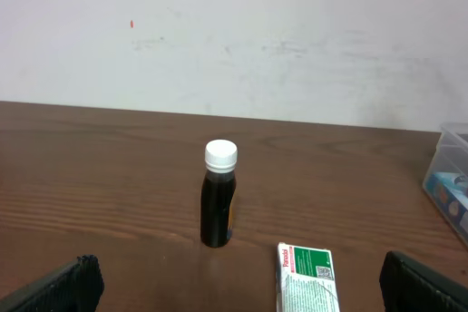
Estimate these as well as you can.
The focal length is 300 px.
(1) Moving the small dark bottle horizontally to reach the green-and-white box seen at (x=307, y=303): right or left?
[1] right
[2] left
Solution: 1
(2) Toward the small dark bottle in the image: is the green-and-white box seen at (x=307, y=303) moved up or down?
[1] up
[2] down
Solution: 1
